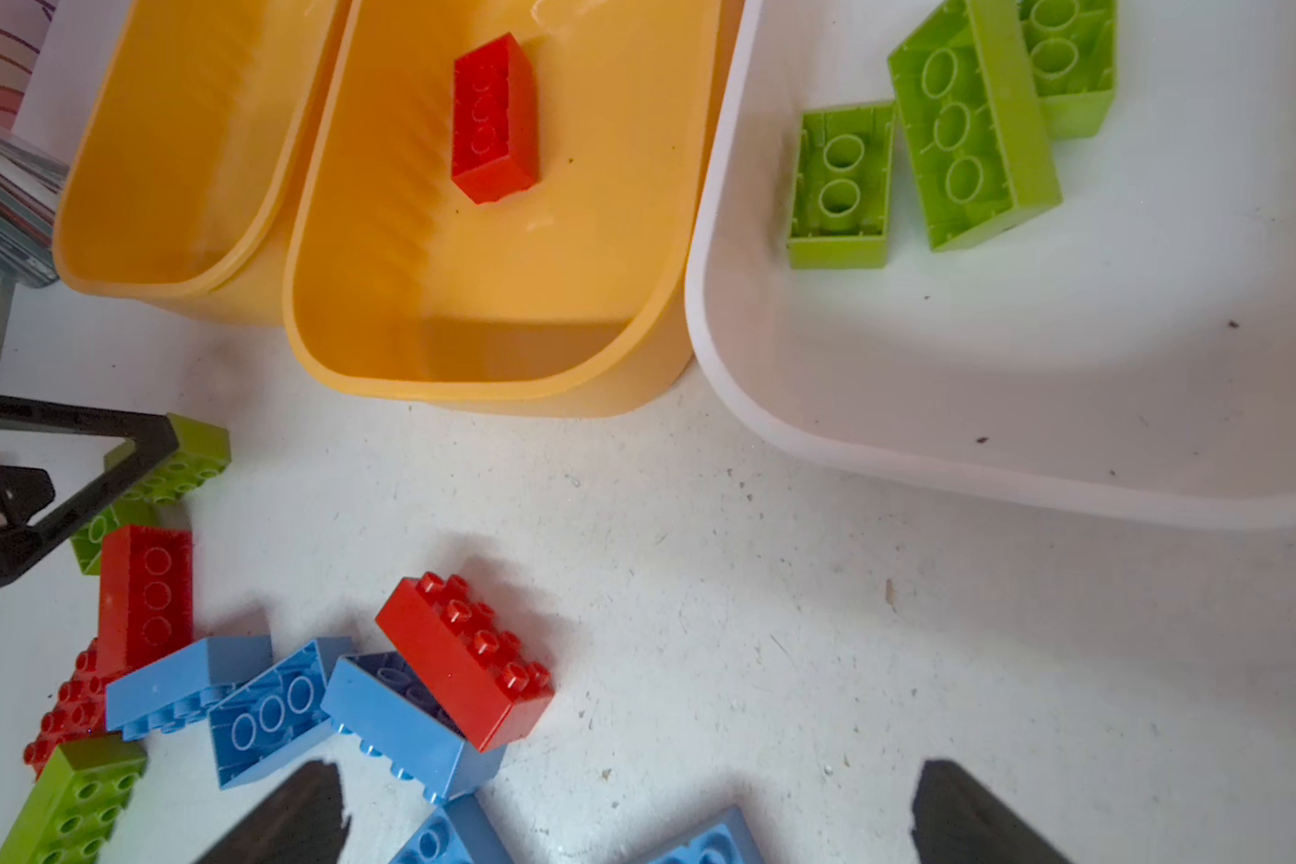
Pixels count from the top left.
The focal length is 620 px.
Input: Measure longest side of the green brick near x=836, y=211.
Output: about 2.1 inches
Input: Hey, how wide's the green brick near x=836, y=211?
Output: about 1.2 inches
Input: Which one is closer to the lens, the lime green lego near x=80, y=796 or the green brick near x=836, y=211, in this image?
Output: the green brick
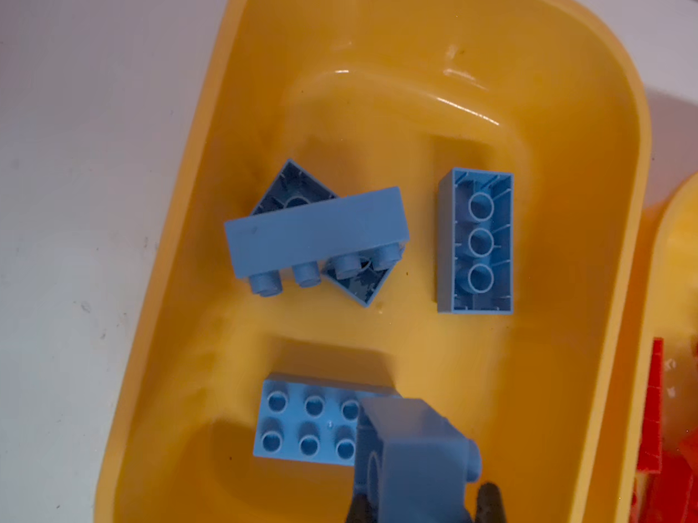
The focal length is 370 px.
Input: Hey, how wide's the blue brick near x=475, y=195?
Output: about 1.4 inches
